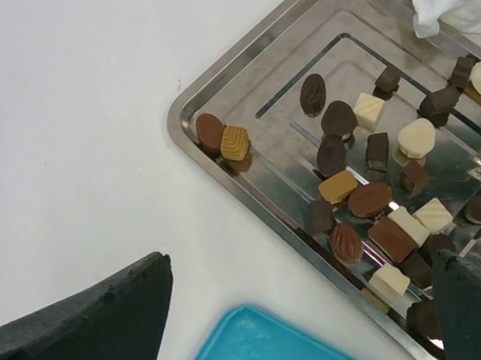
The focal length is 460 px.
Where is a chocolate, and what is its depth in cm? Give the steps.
Position in the image: (372, 196)
Opposite edges: (348, 200), (391, 200)
Size in the image = 391 - 348 = 43 px
Real size ~ 3.5 cm
Distance from the camera = focal length * real size / size in the image = 460 * 3.5 / 43 = 37.4 cm
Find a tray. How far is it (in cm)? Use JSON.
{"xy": [337, 32], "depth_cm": 44.6}
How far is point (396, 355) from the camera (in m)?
0.35
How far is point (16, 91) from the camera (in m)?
0.44
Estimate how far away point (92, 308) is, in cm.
9.5
